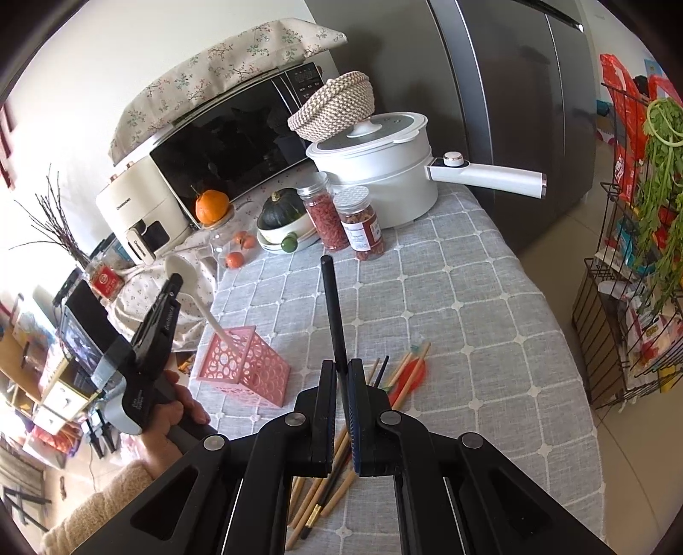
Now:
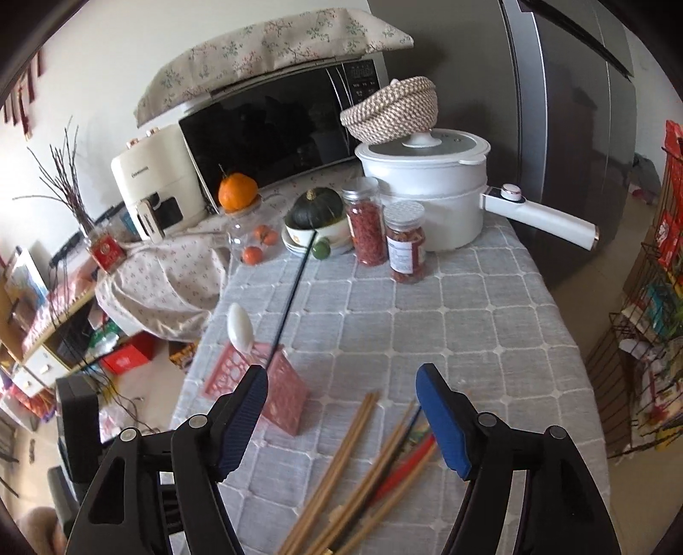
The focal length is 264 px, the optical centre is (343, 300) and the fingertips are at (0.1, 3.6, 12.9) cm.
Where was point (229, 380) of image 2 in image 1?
[219, 364]
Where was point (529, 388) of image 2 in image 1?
[490, 337]
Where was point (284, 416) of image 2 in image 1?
[268, 388]
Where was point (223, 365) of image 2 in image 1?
[211, 353]
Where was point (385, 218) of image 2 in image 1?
[335, 206]
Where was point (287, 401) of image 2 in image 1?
[270, 378]
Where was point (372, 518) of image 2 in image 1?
[352, 471]
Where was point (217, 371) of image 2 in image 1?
[207, 358]
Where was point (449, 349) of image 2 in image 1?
[409, 311]
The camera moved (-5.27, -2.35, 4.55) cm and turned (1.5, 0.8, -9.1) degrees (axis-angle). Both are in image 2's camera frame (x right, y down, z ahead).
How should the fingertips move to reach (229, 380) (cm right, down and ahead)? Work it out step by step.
Same point in image 1: (219, 364)
Lens distortion: too large to triangulate
Estimated depth ≈ 26.7 cm
Right of the camera ≈ -12.7 cm
Down from the camera ≈ 9.0 cm
From the fingertips = (right, down, depth) − fingertips = (-12.7, 9.0, 26.7) − (0.1, 3.6, 12.9) = (-12.8, 5.4, 13.8) cm
Would closing now pinch that exact spot? no
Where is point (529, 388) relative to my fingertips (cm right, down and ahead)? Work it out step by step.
Same point in image 1: (490, 337)
Lens distortion: too large to triangulate
Estimated depth ≈ 24.2 cm
Right of the camera ≈ 22.1 cm
Down from the camera ≈ 10.5 cm
From the fingertips = (right, down, depth) − fingertips = (22.1, 10.5, 24.2) − (0.1, 3.6, 12.9) = (22.0, 6.9, 11.3) cm
Would closing now pinch that exact spot? no
